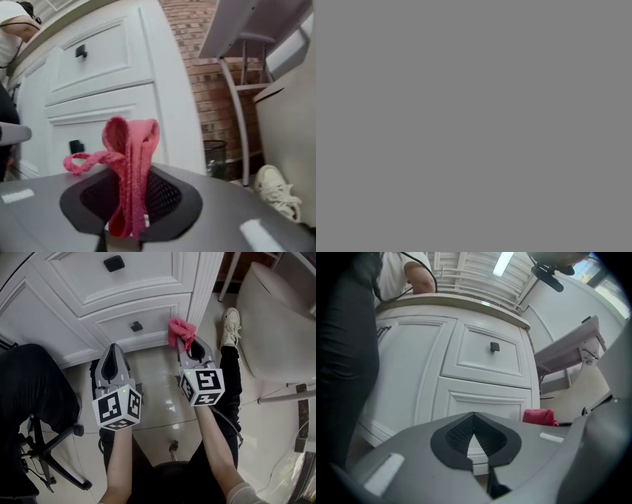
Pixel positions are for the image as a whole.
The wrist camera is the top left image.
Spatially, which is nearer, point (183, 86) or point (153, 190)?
point (153, 190)

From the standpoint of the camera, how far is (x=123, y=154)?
83 mm

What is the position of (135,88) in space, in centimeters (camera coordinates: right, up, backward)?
(-3.5, 5.9, -15.9)

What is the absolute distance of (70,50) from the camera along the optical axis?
0.179m

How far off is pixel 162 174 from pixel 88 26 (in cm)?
37.4

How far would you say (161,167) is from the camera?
0.095m

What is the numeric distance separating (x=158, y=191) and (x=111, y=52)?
23.4 cm

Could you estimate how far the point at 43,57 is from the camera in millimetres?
188

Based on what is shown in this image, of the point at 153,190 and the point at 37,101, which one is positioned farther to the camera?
the point at 37,101

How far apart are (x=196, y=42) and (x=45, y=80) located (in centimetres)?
91.5

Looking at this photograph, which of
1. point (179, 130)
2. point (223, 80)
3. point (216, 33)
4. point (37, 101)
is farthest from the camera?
point (223, 80)

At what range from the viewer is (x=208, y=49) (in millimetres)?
483

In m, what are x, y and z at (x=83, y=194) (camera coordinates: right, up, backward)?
(-0.040, -0.042, -0.048)

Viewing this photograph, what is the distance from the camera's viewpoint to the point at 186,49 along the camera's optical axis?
2.131 feet

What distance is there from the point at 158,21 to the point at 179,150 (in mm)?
243

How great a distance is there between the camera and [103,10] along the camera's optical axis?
173mm

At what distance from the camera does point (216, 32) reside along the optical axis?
13.94 inches
